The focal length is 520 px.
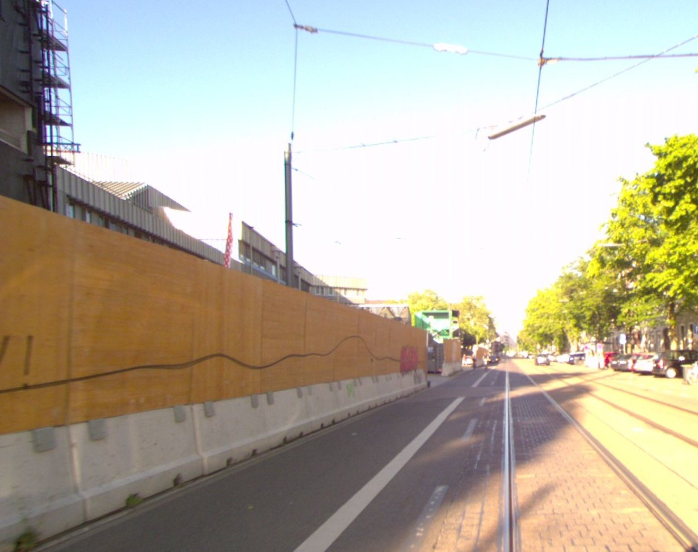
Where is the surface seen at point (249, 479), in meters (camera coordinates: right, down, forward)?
(-1.37, 2.99, 7.99)

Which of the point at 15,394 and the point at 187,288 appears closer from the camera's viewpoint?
the point at 15,394

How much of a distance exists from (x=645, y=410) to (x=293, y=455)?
9.42m

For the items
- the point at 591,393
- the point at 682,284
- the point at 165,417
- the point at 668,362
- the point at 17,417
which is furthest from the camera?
the point at 668,362

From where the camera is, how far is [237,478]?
813 cm

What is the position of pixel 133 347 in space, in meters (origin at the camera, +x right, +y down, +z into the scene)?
(-2.32, 0.88, 6.92)

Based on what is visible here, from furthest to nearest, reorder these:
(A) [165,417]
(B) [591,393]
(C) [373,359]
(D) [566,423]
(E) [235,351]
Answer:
(B) [591,393] > (C) [373,359] > (D) [566,423] > (E) [235,351] > (A) [165,417]

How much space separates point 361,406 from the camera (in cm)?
1507

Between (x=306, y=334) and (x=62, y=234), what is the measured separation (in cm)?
618

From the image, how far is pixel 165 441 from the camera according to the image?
285 inches

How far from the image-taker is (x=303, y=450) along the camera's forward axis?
10.1m

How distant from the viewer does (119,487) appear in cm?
639

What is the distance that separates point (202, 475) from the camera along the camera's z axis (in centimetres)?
764

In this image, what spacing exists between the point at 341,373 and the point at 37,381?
886 cm

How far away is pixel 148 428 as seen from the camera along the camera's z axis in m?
7.03

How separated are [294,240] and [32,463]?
57.2 ft

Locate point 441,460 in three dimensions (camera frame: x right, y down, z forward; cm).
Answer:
(145, 291, 788)

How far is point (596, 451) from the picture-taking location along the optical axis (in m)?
7.48

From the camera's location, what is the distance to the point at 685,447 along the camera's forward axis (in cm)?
730

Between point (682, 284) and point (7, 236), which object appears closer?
point (7, 236)

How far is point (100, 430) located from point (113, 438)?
21 cm

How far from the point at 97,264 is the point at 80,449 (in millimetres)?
1899

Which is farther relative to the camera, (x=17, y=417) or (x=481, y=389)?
(x=481, y=389)
